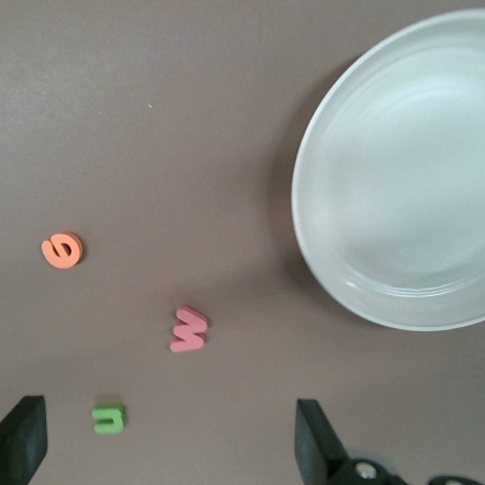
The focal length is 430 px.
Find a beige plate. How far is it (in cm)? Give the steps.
Location: (431, 176)
Opposite edges: (421, 22), (421, 330)
Span in the image = 330 − 22 = 308 px
True span ≈ 19.6 cm
Depth = focal length × true span / span in the image = 430 × 19.6 / 308 = 27.4 cm
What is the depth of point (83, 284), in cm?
31.4
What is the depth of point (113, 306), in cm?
31.9
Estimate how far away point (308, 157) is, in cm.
26.6
